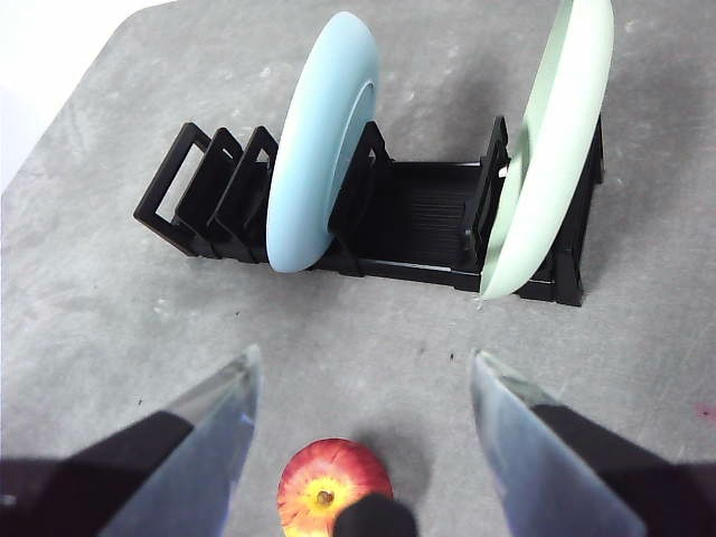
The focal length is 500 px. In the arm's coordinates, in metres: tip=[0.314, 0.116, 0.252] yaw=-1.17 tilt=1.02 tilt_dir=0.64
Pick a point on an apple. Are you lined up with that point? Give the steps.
Apple: at (326, 487)
Where the gripper would land if it went straight down: (499, 512)
Error right in the picture: about -0.096 m
Error up in the picture: about 0.011 m
Picture right, in the arm's axes = (cos(yaw), sin(yaw)) = (cos(-1.17), sin(-1.17)) = (0.390, -0.921)
Picture up, in the arm's axes = (-sin(yaw), cos(yaw)) = (0.921, 0.390)
Move = error right * picture right + error up * picture up = -0.096 * (0.390, -0.921) + 0.011 * (0.921, 0.390) = (-0.027, 0.093) m
New position = tip + move = (0.314, 0.116) + (-0.027, 0.093) = (0.287, 0.209) m
Distance to move = sqrt((-0.027)^2 + 0.093^2) = 0.097 m
Lined up (within 0.02 m)? 0.097 >= 0.02, so no
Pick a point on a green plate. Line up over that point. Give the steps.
Green plate: at (554, 147)
Where the gripper would land if it went straight down: (499, 512)
Error right in the picture: about 0.068 m
Error up in the picture: about 0.121 m
Picture right, in the arm's axes = (cos(yaw), sin(yaw)) = (cos(-1.17), sin(-1.17)) = (0.390, -0.921)
Picture up, in the arm's axes = (-sin(yaw), cos(yaw)) = (0.921, 0.390)
Move = error right * picture right + error up * picture up = 0.068 * (0.390, -0.921) + 0.121 * (0.921, 0.390) = (0.138, -0.015) m
New position = tip + move = (0.314, 0.116) + (0.138, -0.015) = (0.452, 0.101) m
Distance to move = sqrt(0.138^2 + (-0.015)^2) = 0.139 m
Lined up already (within 0.02 m)? 0.139 >= 0.02, so no
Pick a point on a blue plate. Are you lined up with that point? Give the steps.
Blue plate: at (319, 168)
Where the gripper would land if it went straight down: (499, 512)
Error right in the picture: about -0.063 m
Error up in the picture: about 0.175 m
Picture right, in the arm's axes = (cos(yaw), sin(yaw)) = (cos(-1.17), sin(-1.17)) = (0.390, -0.921)
Picture up, in the arm's axes = (-sin(yaw), cos(yaw)) = (0.921, 0.390)
Move = error right * picture right + error up * picture up = -0.063 * (0.390, -0.921) + 0.175 * (0.921, 0.390) = (0.137, 0.126) m
New position = tip + move = (0.314, 0.116) + (0.137, 0.126) = (0.451, 0.242) m
Distance to move = sqrt(0.137^2 + 0.126^2) = 0.186 m
Lined up (within 0.02 m)? 0.186 >= 0.02, so no
